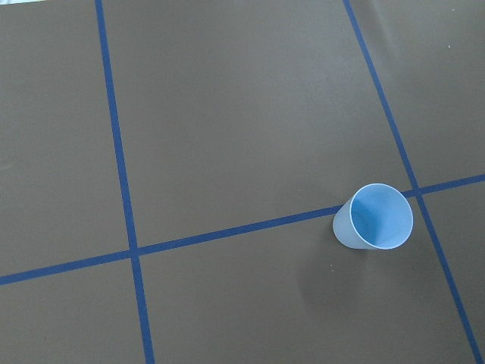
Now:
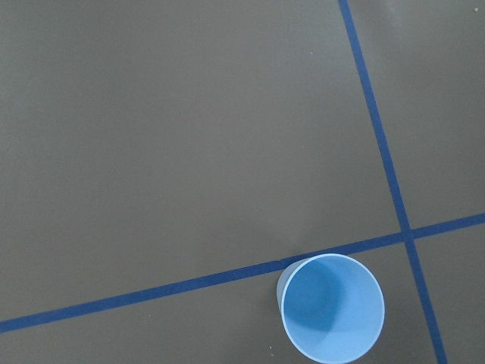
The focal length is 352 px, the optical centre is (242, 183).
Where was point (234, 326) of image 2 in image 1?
[304, 251]
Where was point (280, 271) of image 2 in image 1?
[334, 214]
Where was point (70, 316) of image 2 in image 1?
[191, 243]
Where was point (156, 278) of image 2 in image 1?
[249, 218]
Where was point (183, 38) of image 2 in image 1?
[258, 62]
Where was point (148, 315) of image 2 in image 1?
[245, 243]
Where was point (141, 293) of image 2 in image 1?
[239, 228]
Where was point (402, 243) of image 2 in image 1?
[414, 197]
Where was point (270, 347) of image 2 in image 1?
[330, 266]
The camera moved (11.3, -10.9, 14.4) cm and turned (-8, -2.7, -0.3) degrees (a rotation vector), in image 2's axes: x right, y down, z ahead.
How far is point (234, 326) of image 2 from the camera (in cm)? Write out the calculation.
Same point in image 1: (304, 251)
Lens distortion: small
Without the rotation = (304, 251) rotated by (8, 2.7, 0.3) degrees = (320, 202)
Parallax in y = 202 − 326 = -124 px
Pixels from centre = 202 − 183 = 19 px
Depth = (focal length × move down − pixels from centre × move ahead) ÷ parallax = (352 × (-10.9) − 19 × 14.4) ÷ (-124) = (-3836.8 − 273.6) ÷ (-124) = -4110.4 ÷ (-124) = 33.1 cm
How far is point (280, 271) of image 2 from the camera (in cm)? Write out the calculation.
Same point in image 1: (334, 214)
Lens distortion: small
Without the rotation = (334, 214) rotated by (8, 2.7, 0.3) degrees = (352, 165)
Parallax in y = 165 − 271 = -106 px
Pixels from centre = 165 − 183 = -18 px
Depth = (focal length × move down − pixels from centre × move ahead) ÷ parallax = (352 × (-10.9) − (-18) × 14.4) ÷ (-106) = (-3836.8 − (-259.2)) ÷ (-106) = -3577.6 ÷ (-106) = 33.8 cm
